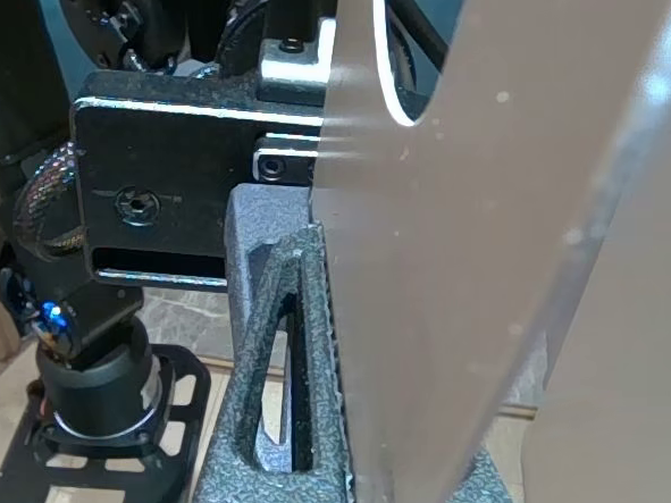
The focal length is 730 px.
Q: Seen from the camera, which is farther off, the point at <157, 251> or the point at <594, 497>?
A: The point at <594, 497>
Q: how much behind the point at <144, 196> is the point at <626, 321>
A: 26.1in
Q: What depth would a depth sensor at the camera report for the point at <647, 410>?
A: 29.3in
